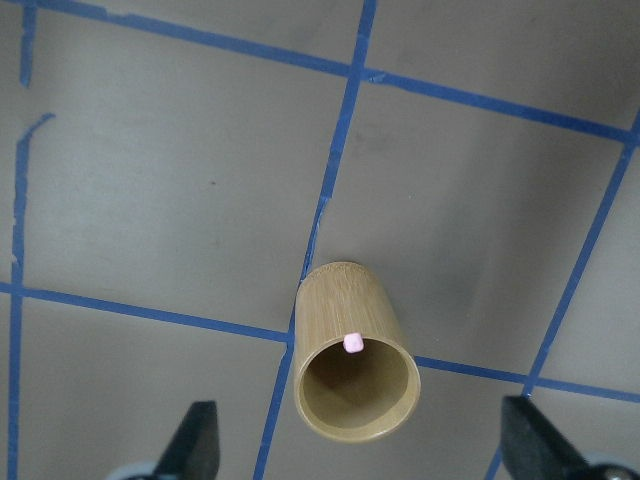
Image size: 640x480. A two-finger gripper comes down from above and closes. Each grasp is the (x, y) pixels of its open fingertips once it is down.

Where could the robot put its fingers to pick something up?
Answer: [[290, 376], [418, 355]]

